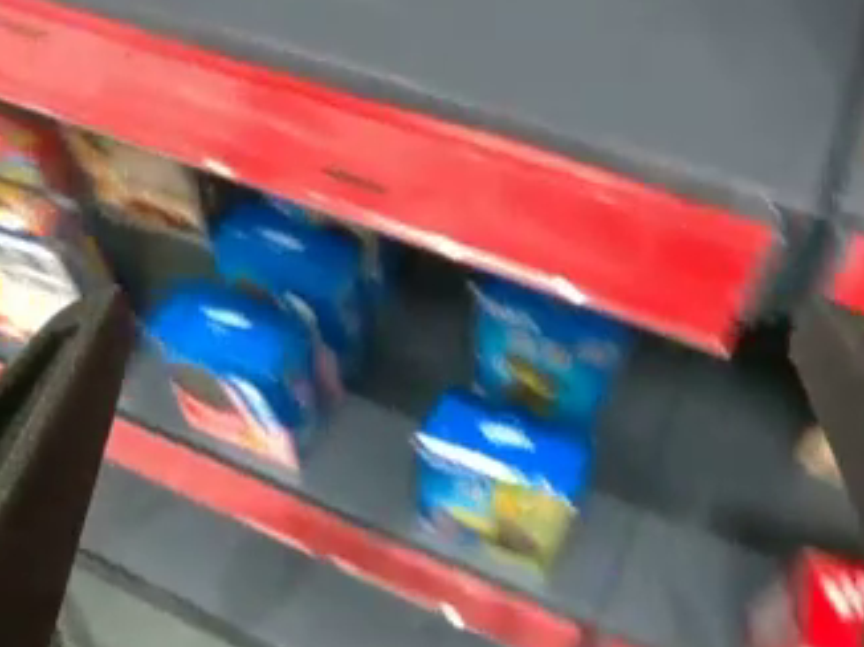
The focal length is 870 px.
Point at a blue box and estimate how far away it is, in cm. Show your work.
Location: (502, 462)
Edge pixels: (416, 450), (578, 508)
Size in pixels = sqrt((578 - 416)^2 + (508 - 450)^2) = 172 px
Real size ≈ 10.3 cm
Distance from the camera = focal length * real size / size in pixels = 870 * 10.3 / 172 = 52.1 cm
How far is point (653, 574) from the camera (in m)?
0.598
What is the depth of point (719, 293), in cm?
25.6
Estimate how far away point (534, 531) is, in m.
0.551
